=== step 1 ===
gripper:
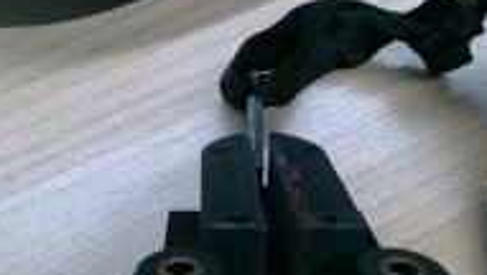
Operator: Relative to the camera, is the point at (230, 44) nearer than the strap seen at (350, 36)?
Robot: No
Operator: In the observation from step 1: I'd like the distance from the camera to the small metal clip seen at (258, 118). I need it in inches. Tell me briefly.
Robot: The depth is 4.0 inches.
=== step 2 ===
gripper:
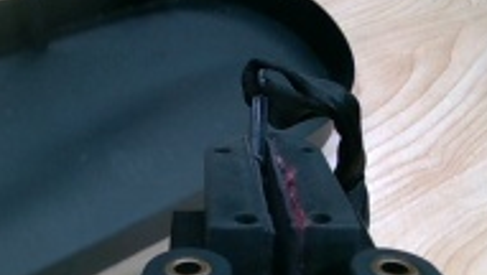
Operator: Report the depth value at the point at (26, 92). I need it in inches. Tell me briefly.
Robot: About 11.2 inches.
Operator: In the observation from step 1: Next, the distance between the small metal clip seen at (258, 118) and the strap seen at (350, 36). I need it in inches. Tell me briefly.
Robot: approx 0.9 inches
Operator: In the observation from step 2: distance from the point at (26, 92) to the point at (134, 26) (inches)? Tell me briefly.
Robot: I get 3.3 inches.
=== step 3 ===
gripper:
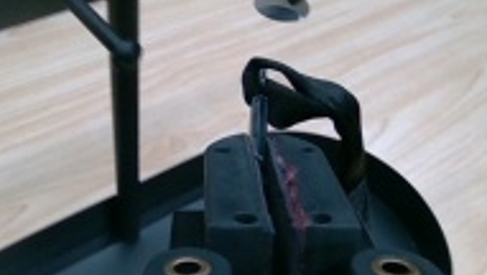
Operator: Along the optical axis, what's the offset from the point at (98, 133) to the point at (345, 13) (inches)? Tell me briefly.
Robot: The point at (345, 13) is 5.2 inches farther back.
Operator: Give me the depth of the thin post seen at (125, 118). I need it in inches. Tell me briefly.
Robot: Around 9.1 inches.
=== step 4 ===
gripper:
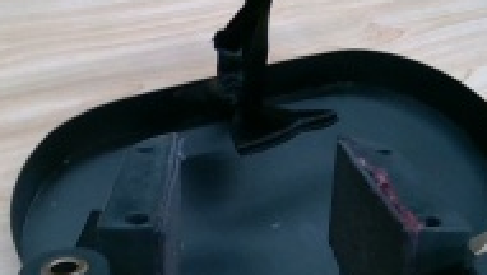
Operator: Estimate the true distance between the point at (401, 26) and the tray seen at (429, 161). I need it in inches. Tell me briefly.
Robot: Somewhere around 6.2 inches.
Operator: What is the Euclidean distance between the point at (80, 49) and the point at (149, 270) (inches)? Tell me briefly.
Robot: It's about 13.5 inches.
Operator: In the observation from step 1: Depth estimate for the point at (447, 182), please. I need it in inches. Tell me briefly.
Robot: Roughly 4.6 inches.
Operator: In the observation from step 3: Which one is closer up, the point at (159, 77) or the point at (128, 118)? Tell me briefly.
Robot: Going with the point at (128, 118).
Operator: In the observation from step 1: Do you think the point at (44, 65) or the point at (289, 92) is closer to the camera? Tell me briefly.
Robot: That would be the point at (289, 92).
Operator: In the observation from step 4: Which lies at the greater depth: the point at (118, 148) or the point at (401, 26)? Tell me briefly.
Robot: That's the point at (401, 26).
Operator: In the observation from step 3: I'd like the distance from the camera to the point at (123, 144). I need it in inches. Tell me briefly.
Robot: I'd say 9.6 inches.
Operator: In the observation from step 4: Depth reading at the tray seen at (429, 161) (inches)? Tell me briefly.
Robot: Depth: 14.3 inches.
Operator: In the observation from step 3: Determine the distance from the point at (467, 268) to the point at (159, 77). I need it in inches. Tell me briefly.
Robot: Around 9.6 inches, point to point.
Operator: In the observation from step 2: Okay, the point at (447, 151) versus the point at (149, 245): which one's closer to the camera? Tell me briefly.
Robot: I'd say the point at (149, 245).
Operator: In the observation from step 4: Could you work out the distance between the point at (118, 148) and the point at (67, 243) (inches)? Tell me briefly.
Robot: Looks like 2.8 inches.
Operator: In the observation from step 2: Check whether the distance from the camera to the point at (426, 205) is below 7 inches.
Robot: No
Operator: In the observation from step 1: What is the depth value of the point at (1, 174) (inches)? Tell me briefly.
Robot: I'd say 4.6 inches.
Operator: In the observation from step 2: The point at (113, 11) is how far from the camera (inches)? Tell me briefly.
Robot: About 13.3 inches from the camera.
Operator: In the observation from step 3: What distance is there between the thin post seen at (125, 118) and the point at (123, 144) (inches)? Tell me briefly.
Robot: Best guess: 0.7 inches.
